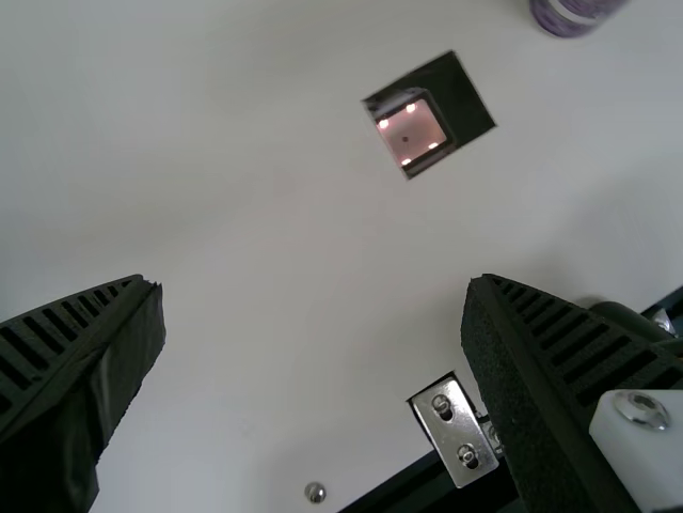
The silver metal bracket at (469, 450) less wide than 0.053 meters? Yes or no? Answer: Yes
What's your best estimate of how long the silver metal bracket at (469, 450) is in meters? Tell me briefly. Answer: Somewhere around 0.072 meters.
